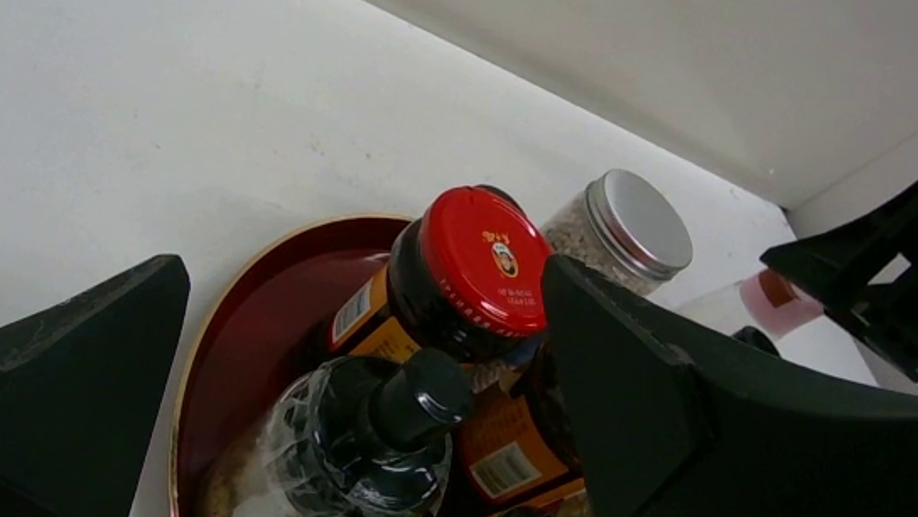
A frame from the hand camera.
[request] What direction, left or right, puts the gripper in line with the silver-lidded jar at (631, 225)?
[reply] right
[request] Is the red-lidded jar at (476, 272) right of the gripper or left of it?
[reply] right
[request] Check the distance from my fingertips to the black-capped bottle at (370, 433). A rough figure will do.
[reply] about 3 inches
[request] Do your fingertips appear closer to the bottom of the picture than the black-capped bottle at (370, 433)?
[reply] no
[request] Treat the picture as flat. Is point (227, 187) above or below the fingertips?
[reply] above
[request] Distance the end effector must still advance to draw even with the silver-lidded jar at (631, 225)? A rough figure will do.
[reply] about 4 inches
